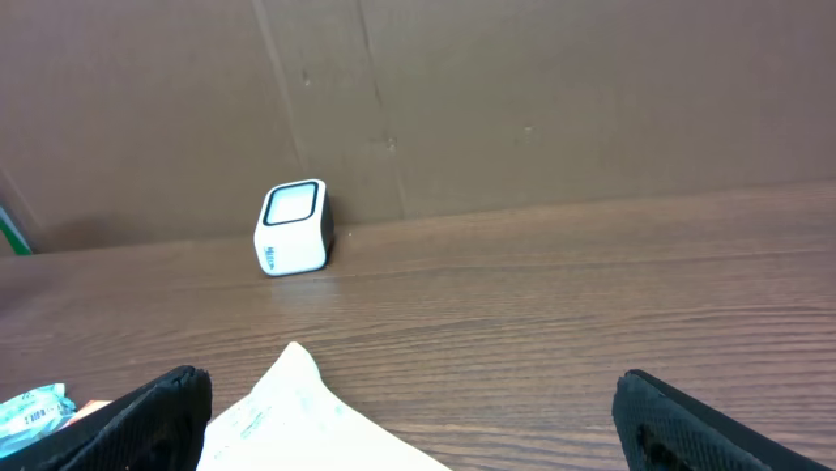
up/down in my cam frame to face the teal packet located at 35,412 Down
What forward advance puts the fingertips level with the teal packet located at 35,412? 7 in
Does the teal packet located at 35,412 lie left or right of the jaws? Left
